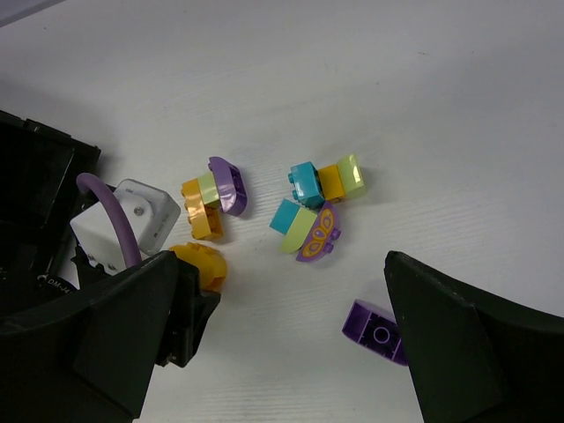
**Question:** Could you estimate how far the purple oval brick at (227, 178) is from the camera? [cm]
**Answer:** 35.9 centimeters

**Question:** What is the length of the purple oval brick at (227, 178) at its widest or tallest, whichever is longer? [cm]
**Answer:** 6.3 centimeters

